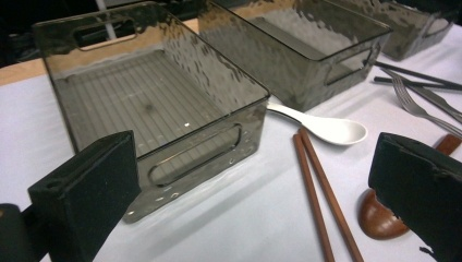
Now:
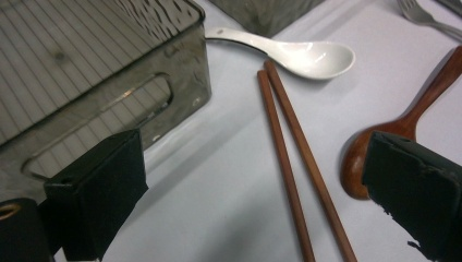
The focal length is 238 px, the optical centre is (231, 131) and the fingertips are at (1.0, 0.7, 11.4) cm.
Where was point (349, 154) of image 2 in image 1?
[364, 202]
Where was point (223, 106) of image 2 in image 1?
[267, 156]
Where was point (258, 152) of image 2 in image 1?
[294, 192]
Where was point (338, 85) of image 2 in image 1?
[355, 151]
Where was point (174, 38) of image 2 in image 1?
[250, 105]
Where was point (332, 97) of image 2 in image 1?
[351, 160]
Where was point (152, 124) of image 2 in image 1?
[219, 160]
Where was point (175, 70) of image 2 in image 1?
[246, 124]
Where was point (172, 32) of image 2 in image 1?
[238, 101]
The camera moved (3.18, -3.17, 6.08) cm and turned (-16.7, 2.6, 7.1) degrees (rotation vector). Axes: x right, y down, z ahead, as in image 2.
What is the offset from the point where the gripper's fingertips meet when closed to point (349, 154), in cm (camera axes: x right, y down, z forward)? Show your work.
Match in image 1: (364, 202)
Lens distortion: small
With the camera's turn undone = (364, 202) rotated by (16.7, -2.6, -7.1) degrees = (349, 115)
Shift in y = 115 - 154 = -39 px
Pixels from centre = 115 - 131 = -16 px
Depth = (focal length × move down - pixels from centre × move ahead) / shift = (238 × (-3.17) - (-16) × 6.08) / (-39) = (-754.46 - (-97.28)) / (-39) = -657.18 / (-39) = 16.9 cm
Right of the camera = (x - centre x) × depth / focal length = (349 - 231) × 16.9 / 238 = 8.4 cm
Down from the camera = (y - centre y) × depth / focal length = (154 - 131) × 16.9 / 238 = 1.6 cm
From the fingertips = (right, down, depth) - fingertips = (8.4, 1.6, 16.9) - (1.0, 0.7, 11.4) = (7.4, 0.9, 5.5) cm
Would the fingertips close on that exact spot? no
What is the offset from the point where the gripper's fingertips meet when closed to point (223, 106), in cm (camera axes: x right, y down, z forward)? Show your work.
Match in image 1: (267, 156)
Lens distortion: small
With the camera's turn undone = (267, 156) rotated by (16.7, -2.6, -7.1) degrees = (255, 82)
Shift in x = 255 - 223 = 32 px
Pixels from centre = 255 - 231 = 24 px
Depth = (focal length × move right - pixels from centre × move ahead) / shift = (238 × 3.18 - 24 × 6.08) / 32 = (756.84 - 145.92) / 32 = 610.92 / 32 = 19.1 cm
Right of the camera = (x - centre x) × depth / focal length = (223 - 231) × 19.1 / 238 = -0.6 cm
Down from the camera = (y - centre y) × depth / focal length = (106 - 131) × 19.1 / 238 = -2.0 cm
From the fingertips = (right, down, depth) - fingertips = (-0.6, -2.0, 19.1) - (1.0, 0.7, 11.4) = (-1.6, -2.7, 7.7) cm
Would the fingertips close on that exact spot? no
